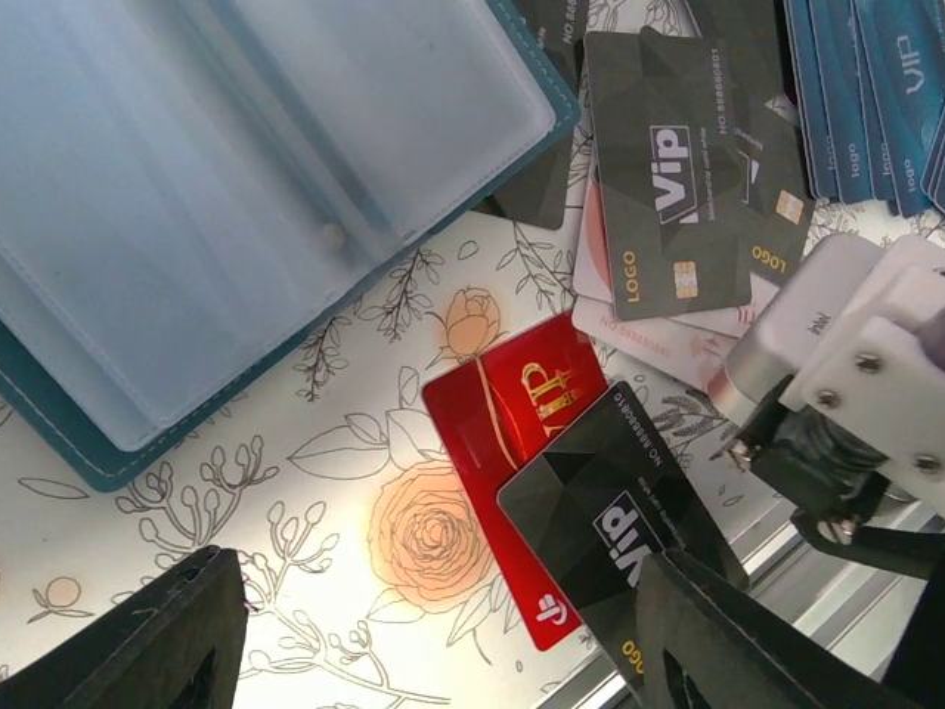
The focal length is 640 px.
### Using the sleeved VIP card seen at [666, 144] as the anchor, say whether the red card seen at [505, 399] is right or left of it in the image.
left

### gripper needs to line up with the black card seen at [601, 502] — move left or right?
right

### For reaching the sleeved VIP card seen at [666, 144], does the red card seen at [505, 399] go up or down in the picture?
up

